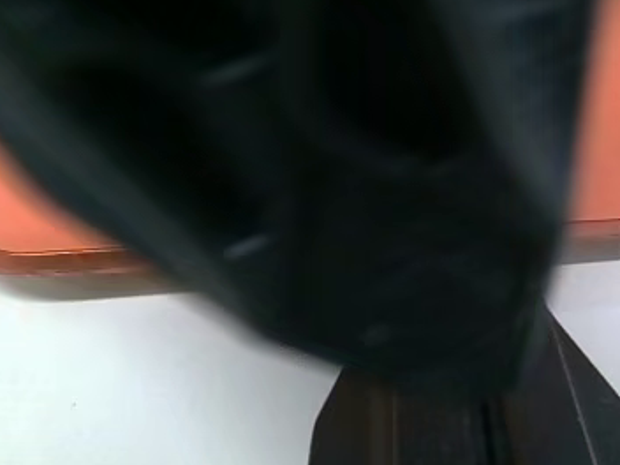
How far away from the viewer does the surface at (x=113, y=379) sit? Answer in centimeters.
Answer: 11.6 centimeters
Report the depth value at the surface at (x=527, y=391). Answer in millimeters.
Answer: 67 millimeters
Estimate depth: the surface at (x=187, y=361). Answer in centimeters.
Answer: 11.7 centimeters
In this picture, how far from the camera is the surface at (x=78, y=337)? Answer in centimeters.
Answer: 11.6 centimeters
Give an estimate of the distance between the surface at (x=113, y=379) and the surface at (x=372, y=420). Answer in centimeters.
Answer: 6.2 centimeters
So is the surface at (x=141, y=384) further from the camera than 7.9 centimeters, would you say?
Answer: Yep
